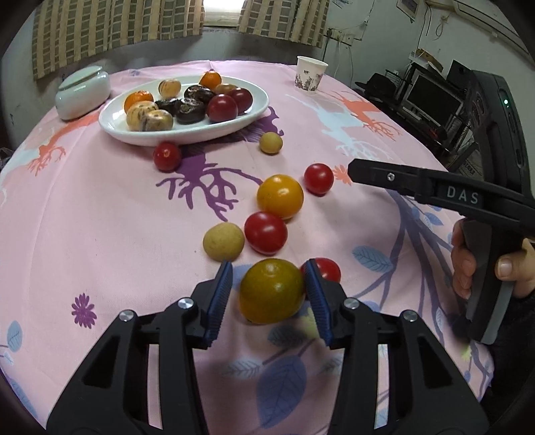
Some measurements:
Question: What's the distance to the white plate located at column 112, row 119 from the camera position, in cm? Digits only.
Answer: 20.8

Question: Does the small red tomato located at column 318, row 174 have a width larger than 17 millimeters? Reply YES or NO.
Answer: YES

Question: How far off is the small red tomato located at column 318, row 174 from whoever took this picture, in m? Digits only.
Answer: 0.190

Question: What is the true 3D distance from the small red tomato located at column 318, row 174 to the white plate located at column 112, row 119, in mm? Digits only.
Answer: 286

